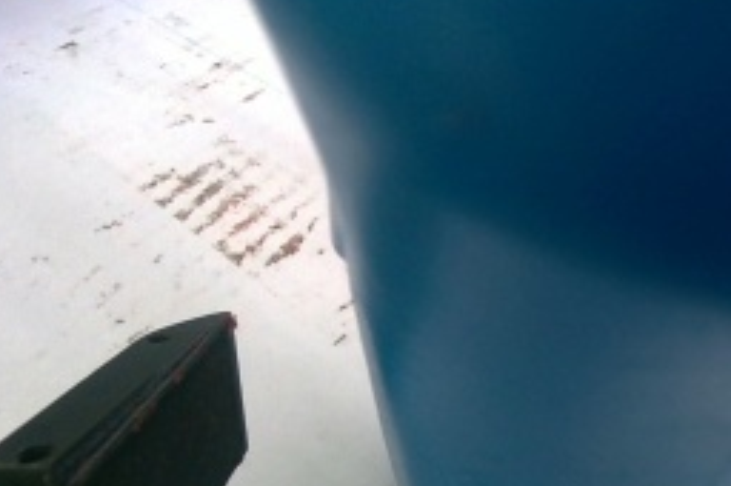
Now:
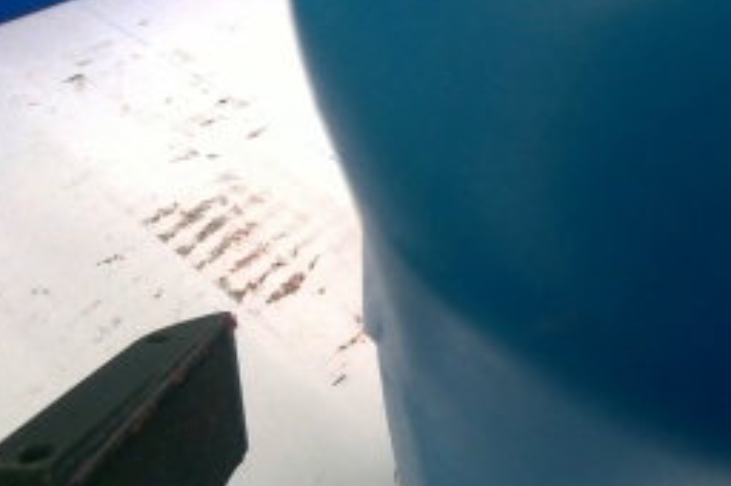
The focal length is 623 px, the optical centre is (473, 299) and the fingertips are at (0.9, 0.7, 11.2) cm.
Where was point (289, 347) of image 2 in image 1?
[290, 308]
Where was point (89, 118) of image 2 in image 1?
[83, 86]
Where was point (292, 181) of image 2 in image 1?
[290, 143]
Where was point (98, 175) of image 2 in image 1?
[94, 142]
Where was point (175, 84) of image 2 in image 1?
[169, 49]
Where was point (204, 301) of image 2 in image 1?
[203, 264]
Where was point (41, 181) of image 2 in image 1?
[37, 150]
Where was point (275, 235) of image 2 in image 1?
[273, 198]
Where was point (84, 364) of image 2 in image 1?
[86, 329]
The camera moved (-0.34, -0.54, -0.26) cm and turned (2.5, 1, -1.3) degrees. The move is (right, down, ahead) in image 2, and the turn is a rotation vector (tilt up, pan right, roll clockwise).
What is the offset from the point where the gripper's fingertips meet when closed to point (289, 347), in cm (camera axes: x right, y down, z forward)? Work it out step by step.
In image 1: (290, 308)
Lens distortion: small
Corrected for the turn = (290, 308) rotated by (-2.5, -1, 1.3) degrees = (277, 331)
Disparity in y = 331 - 347 = -16 px
Pixels from centre = 331 - 299 = 32 px
Depth = (focal length * move down - pixels from centre * move ahead) / disparity = (623 * (-0.54) - 32 * (-0.26)) / (-16) = (-336.42 - (-8.32)) / (-16) = -328.1 / (-16) = 20.5 cm
Right of the camera = (x - centre x) * depth / focal length = (289 - 473) * 20.5 / 623 = -6.1 cm
Down from the camera = (y - centre y) * depth / focal length = (347 - 299) * 20.5 / 623 = 1.6 cm
Offset = (right, down, depth) - fingertips = (-6.1, 1.6, 20.5) - (0.9, 0.7, 11.2) = (-7.0, 0.9, 9.3) cm
Would the fingertips close on that exact spot? no
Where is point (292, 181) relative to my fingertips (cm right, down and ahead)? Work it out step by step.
In image 1: (290, 143)
Lens distortion: small
Corrected for the turn = (290, 143) rotated by (-2.5, -1, 1.3) degrees = (283, 167)
Disparity in y = 167 - 181 = -14 px
Pixels from centre = 167 - 299 = -132 px
Depth = (focal length * move down - pixels from centre * move ahead) / disparity = (623 * (-0.54) - (-132) * (-0.26)) / (-14) = (-336.42 - 34.32) / (-14) = -370.74 / (-14) = 26.5 cm
Right of the camera = (x - centre x) * depth / focal length = (292 - 473) * 26.5 / 623 = -7.7 cm
Down from the camera = (y - centre y) * depth / focal length = (181 - 299) * 26.5 / 623 = -5.0 cm
Offset = (right, down, depth) - fingertips = (-7.7, -5.0, 26.5) - (0.9, 0.7, 11.2) = (-8.6, -5.7, 15.3) cm
Would the fingertips close on that exact spot? no
